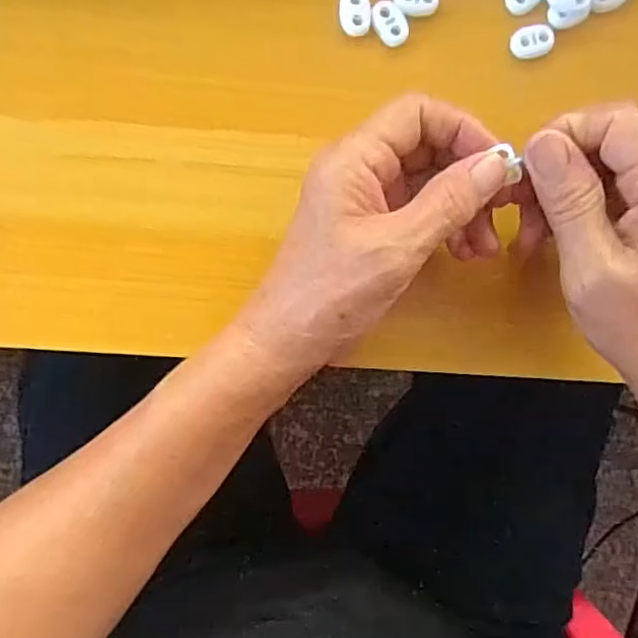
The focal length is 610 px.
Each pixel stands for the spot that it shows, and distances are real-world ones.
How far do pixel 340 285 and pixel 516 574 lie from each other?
30.8cm

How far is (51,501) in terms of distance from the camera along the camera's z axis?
259 mm

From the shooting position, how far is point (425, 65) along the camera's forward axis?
315mm

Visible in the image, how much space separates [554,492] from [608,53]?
291 mm

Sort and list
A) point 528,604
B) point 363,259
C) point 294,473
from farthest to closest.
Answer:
point 294,473 > point 528,604 > point 363,259

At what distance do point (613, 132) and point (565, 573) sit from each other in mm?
326

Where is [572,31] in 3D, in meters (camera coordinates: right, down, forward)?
(0.132, -0.149, 0.319)

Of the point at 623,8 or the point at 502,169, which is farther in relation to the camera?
the point at 623,8

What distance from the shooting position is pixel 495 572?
0.438 meters

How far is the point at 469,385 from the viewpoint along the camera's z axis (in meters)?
0.459

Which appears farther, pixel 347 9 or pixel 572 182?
pixel 347 9

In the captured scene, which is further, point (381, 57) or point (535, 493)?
point (535, 493)

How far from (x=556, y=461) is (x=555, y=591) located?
9.2 cm

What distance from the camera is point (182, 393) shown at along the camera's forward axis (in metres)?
0.259

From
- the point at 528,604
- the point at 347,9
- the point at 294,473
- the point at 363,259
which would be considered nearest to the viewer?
the point at 363,259

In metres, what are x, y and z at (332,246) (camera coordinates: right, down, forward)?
(0.005, -0.028, 0.245)

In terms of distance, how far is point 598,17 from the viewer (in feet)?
1.050

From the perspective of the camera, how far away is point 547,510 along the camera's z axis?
44.1cm

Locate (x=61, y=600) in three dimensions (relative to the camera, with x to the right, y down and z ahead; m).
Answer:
(-0.108, 0.119, 0.260)

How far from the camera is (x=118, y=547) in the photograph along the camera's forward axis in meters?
0.264

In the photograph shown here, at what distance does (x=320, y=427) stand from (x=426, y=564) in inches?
16.21

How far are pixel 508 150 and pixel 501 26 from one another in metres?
0.102

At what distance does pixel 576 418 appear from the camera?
0.433 m
